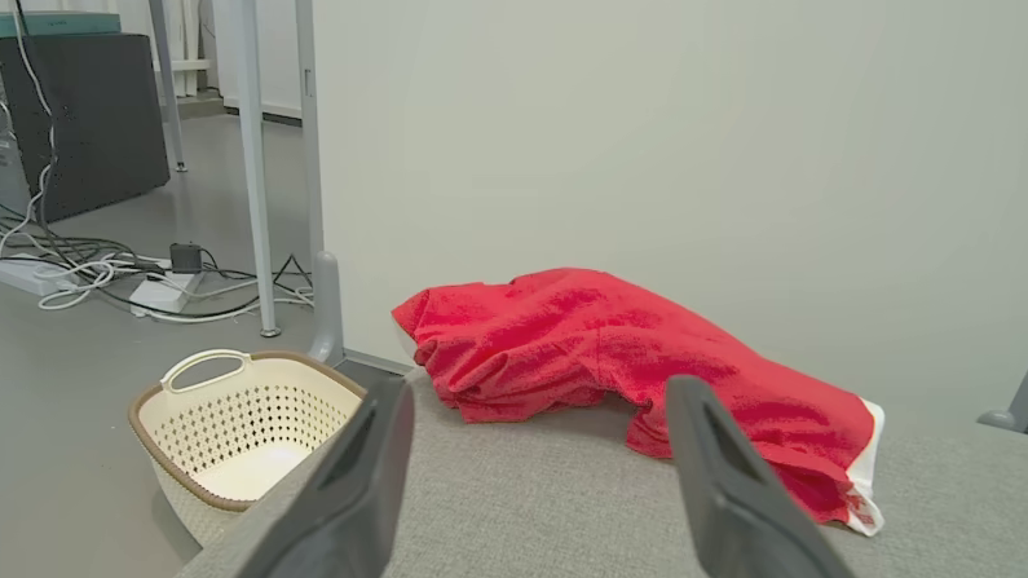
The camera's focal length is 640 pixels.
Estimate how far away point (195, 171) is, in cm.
227.5
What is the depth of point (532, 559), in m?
0.304
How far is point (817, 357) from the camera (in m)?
0.814
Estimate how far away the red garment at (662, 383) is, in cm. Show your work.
Real span ≈ 31.7 cm
Edges: (395, 308), (874, 443)
Span in pixels = √((874 - 395)² + (443 - 308)²) = 498 px
Depth = focal length · real span / span in pixels = 640 · 31.7 / 498 = 40.7 cm
